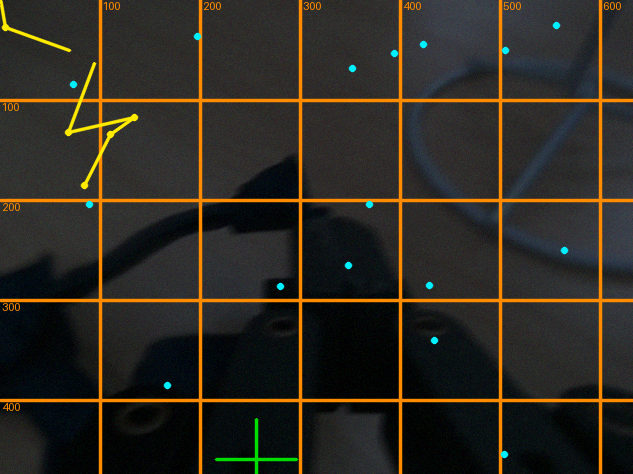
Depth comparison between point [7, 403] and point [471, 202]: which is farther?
Point [471, 202]
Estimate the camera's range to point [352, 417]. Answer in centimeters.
Approx. 12.6 centimetres
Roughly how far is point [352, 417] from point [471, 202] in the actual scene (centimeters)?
Approx. 9.9 centimetres
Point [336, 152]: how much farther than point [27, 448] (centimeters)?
Approx. 9.3 centimetres
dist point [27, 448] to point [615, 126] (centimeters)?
Approx. 26.0 centimetres
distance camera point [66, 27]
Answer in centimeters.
Approx. 26.6 centimetres
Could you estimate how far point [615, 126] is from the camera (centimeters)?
Approx. 21.6 centimetres
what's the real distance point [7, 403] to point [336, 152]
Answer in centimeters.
Approx. 14.7 centimetres
